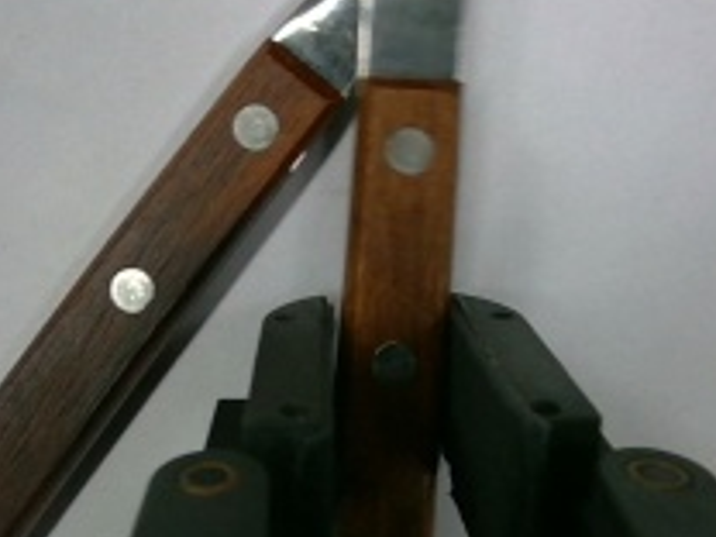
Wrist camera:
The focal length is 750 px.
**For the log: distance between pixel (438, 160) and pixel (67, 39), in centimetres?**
5.7 centimetres

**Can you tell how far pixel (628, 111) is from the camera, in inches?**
4.3 inches

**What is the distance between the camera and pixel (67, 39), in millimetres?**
105 millimetres

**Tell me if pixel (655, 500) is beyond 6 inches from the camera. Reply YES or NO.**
NO

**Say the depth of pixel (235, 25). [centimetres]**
10.6 centimetres

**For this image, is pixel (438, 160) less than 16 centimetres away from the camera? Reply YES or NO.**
YES

